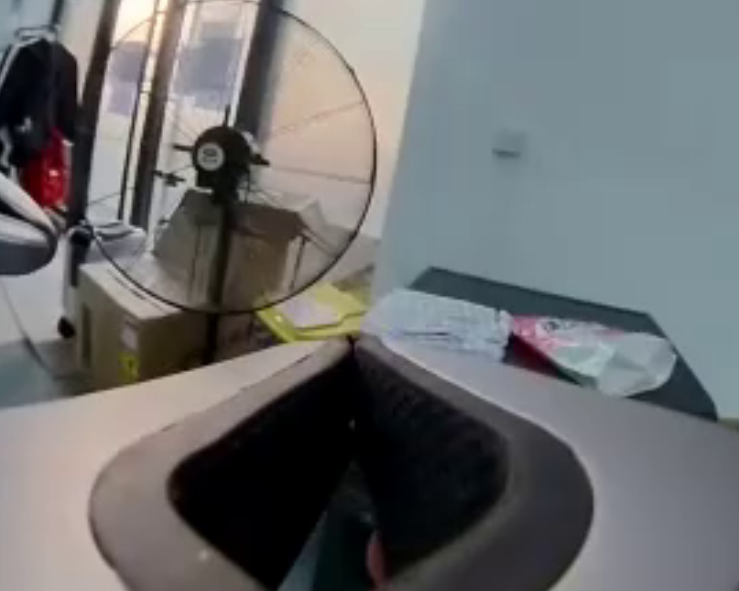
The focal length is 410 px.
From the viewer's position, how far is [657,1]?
36.04 inches

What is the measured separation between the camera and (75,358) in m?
1.642

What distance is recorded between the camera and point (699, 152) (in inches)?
40.68

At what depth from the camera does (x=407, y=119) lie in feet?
4.357

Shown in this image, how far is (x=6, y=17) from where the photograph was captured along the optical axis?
2322 millimetres

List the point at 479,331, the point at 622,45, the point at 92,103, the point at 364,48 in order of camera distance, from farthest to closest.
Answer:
the point at 92,103 → the point at 364,48 → the point at 622,45 → the point at 479,331

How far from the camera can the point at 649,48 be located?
98.0cm

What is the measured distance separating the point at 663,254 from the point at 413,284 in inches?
32.45

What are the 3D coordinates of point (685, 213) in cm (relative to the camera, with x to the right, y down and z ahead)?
(97.5, -18.6, 110.6)

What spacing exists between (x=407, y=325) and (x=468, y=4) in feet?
3.634

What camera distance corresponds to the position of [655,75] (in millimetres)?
1004

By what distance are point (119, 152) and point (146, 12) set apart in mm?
967

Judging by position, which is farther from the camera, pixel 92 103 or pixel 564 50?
pixel 92 103

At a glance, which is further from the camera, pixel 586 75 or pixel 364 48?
pixel 364 48

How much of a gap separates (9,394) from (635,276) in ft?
7.261

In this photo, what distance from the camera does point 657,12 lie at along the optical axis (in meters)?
0.929

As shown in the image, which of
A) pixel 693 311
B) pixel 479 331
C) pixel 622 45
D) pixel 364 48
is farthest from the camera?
pixel 364 48

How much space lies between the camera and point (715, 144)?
39.62 inches

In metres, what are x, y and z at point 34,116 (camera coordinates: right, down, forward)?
(-2.185, -0.979, 2.052)

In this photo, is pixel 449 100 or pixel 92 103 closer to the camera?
pixel 449 100

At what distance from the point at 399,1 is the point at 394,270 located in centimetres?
118.7

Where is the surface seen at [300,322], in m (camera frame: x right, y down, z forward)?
(-0.213, 0.090, 1.338)

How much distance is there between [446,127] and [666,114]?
2.331 feet
